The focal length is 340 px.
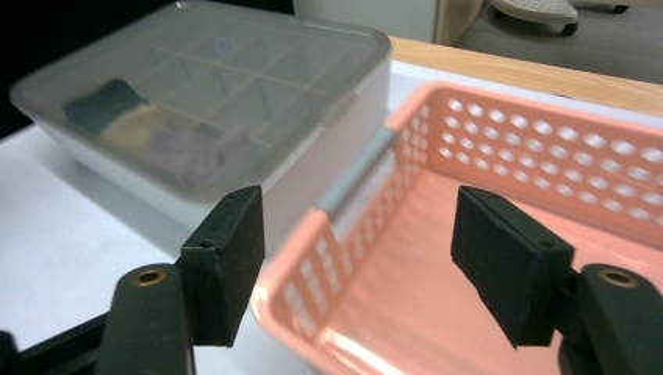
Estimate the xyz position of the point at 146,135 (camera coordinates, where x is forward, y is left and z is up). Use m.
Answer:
(0.277, 0.150, 0.044)

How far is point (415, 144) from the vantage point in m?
0.259

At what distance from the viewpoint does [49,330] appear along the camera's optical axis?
24.4cm

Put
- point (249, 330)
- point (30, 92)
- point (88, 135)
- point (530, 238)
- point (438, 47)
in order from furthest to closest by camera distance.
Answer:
point (438, 47)
point (30, 92)
point (88, 135)
point (249, 330)
point (530, 238)

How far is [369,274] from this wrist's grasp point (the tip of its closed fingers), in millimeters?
142

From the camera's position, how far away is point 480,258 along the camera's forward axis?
86 millimetres

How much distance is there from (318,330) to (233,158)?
5.49 inches

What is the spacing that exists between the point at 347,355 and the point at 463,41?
1.692 metres

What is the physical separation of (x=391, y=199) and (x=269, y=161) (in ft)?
0.310

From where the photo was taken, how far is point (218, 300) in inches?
2.81

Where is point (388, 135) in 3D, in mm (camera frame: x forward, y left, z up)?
(219, -38, 34)

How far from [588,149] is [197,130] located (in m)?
0.290

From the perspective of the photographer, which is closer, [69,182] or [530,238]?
[530,238]

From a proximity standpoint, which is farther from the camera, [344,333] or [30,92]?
[30,92]

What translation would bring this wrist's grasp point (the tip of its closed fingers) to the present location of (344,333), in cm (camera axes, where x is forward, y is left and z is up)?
(10.5, -0.1, -8.5)

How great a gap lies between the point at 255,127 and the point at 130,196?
0.479 ft

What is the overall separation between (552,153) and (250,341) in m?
0.241

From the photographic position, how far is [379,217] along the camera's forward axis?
0.245 metres

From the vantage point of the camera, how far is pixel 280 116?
0.964 ft

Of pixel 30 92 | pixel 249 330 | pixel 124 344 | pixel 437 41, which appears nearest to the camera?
pixel 124 344

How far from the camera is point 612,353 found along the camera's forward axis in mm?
51

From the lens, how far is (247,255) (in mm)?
85

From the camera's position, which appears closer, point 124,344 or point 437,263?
point 124,344

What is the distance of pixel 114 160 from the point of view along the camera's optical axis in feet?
0.810

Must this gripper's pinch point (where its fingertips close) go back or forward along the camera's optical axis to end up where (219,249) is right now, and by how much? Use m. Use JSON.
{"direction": "back", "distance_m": 0.043}

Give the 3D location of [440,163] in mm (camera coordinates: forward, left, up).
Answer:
(293, -95, 22)

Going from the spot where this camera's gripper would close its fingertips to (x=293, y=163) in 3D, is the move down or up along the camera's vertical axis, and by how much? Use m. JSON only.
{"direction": "up", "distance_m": 0.025}
